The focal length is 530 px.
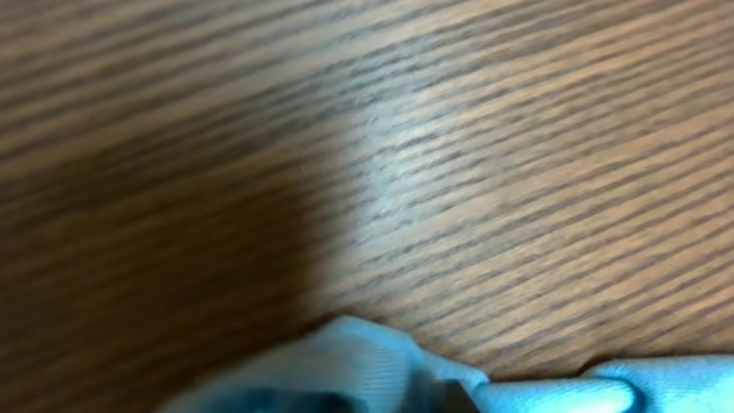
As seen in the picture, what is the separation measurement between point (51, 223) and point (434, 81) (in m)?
0.080

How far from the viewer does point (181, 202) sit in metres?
0.107

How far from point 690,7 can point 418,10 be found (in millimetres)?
66

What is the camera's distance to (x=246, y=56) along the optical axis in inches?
4.20

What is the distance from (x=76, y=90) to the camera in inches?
4.06

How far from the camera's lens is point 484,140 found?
115 mm

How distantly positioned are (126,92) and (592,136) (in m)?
0.098

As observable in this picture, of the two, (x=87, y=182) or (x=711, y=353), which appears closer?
(x=87, y=182)

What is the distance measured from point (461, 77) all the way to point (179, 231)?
6.6 cm

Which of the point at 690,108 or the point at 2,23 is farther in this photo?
the point at 690,108

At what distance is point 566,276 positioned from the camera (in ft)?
0.394

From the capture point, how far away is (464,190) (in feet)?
0.377

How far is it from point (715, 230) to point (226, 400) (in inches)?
4.70

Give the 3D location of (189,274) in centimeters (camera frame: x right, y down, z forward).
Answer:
(-3.5, 1.4, 10.8)

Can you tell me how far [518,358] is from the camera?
0.393ft

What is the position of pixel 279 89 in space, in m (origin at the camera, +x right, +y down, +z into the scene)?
(-0.017, -0.023, 0.108)

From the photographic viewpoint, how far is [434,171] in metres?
0.114

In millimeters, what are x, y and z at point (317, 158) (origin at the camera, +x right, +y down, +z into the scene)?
(-10, -10, 110)

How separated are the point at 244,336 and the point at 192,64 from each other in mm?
55

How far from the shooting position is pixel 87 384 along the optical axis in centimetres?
10.7
